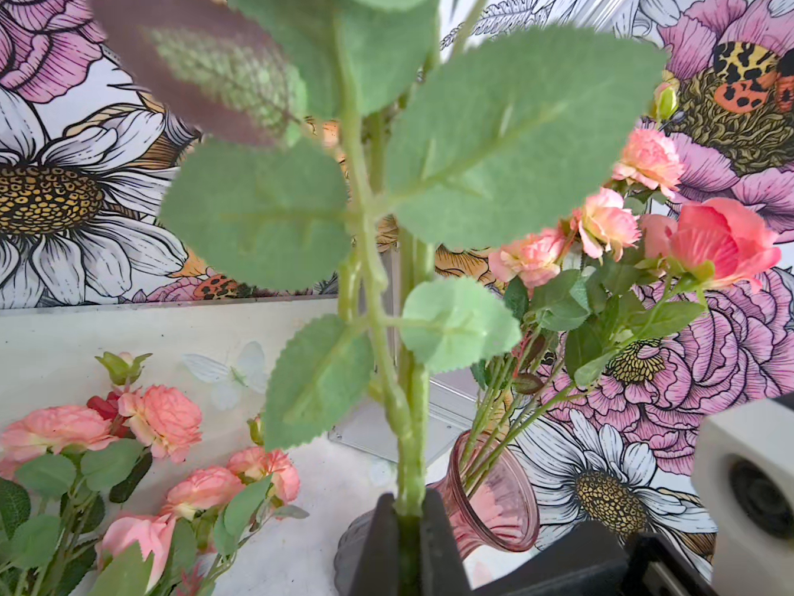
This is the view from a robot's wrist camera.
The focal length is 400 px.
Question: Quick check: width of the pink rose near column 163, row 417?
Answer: approx. 6.3 centimeters

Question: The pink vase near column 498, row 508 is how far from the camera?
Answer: approx. 37.1 centimeters

